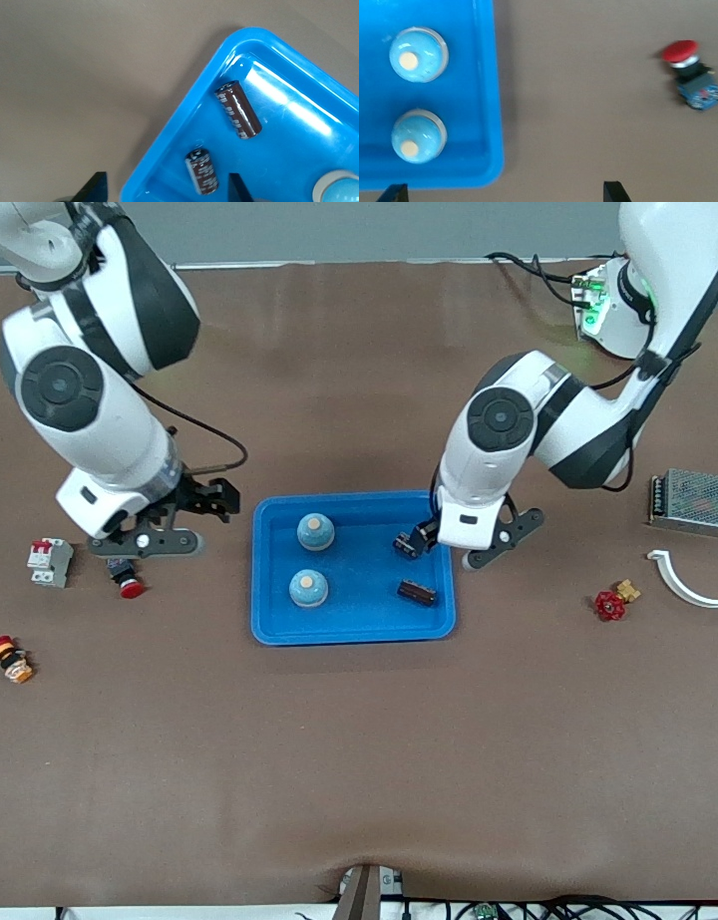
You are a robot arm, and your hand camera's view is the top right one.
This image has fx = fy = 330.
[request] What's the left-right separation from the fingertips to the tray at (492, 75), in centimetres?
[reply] About 2.6 cm left.
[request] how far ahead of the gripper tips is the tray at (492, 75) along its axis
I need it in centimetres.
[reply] 20.9 cm in the pointing direction.
